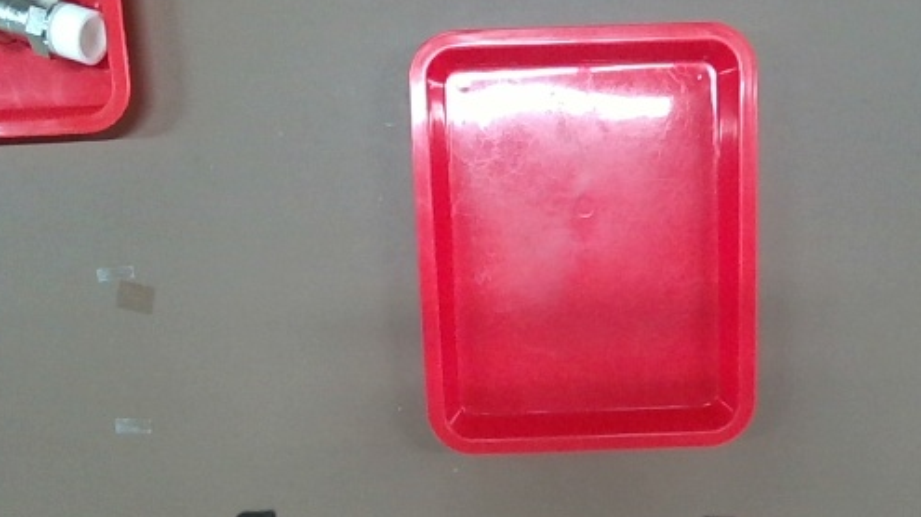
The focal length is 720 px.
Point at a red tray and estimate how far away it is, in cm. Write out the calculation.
Pixel: (583, 155)
Endpoints: (581, 29), (596, 449)
Apparent span = √((596 - 581)² + (449 - 29)²) = 420 px
Physical span ≈ 32.9 cm
Distance from the camera = focal length × physical span / apparent span = 720 × 32.9 / 420 = 56.4 cm
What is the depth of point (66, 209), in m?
0.587
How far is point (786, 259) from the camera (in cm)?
59.2
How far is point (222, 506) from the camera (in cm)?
62.1
